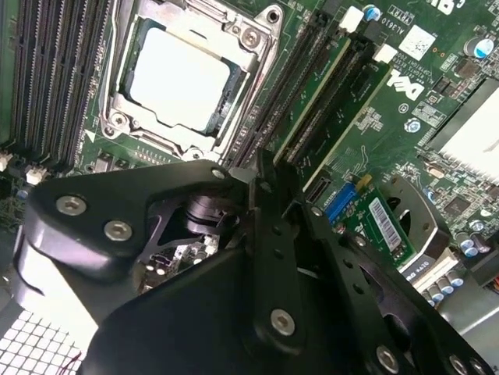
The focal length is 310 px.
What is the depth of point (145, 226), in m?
0.077
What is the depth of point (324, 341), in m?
0.072
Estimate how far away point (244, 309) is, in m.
0.069
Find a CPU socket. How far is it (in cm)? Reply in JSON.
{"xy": [196, 58], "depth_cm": 14.9}
